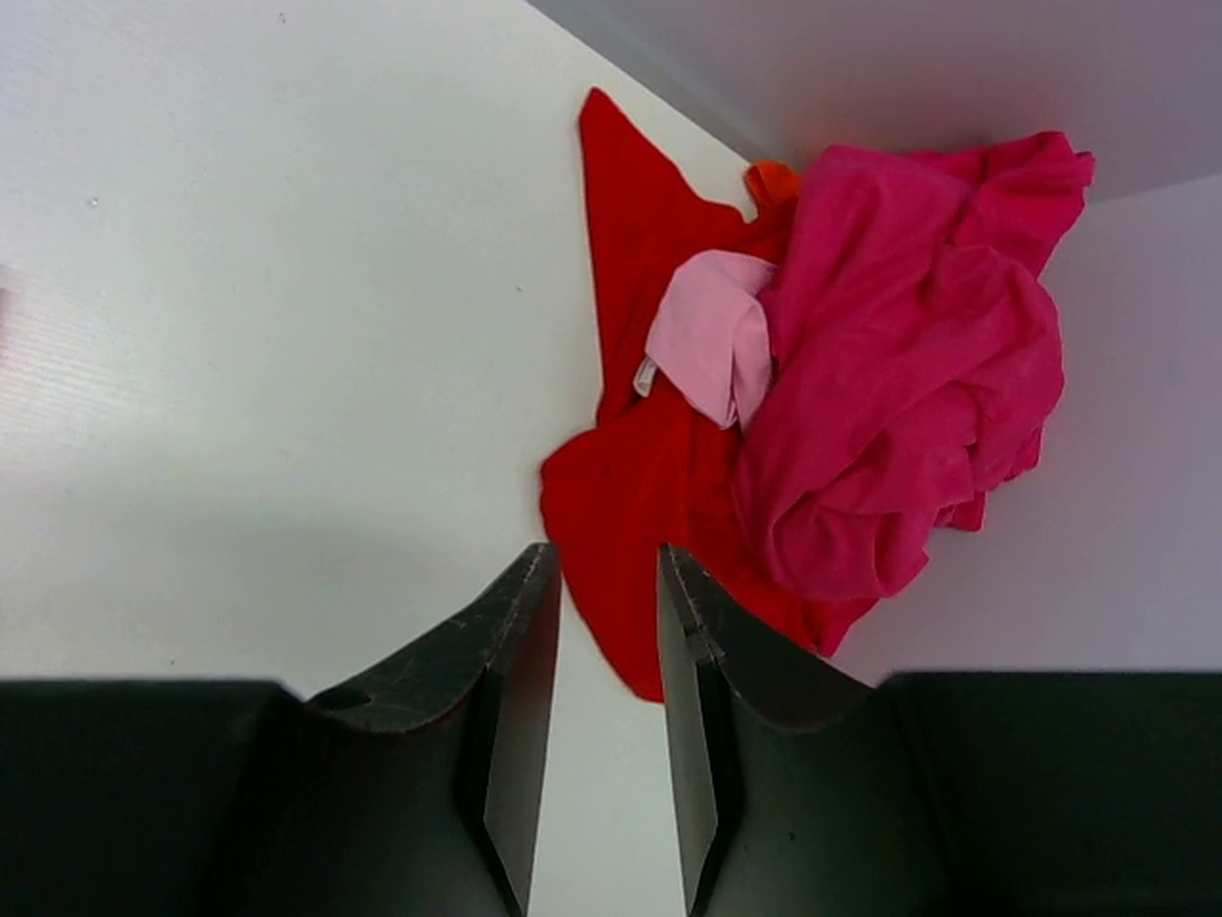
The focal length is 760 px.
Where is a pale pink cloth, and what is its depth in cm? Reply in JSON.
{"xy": [707, 342], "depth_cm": 42.9}
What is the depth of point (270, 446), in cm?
37.3
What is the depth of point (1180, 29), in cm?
38.1
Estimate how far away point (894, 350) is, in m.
0.44
